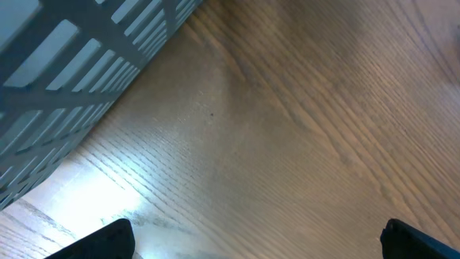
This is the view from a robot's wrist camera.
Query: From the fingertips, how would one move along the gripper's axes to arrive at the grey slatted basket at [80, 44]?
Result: Left 7.6 centimetres, up 6.2 centimetres, forward 4.8 centimetres.
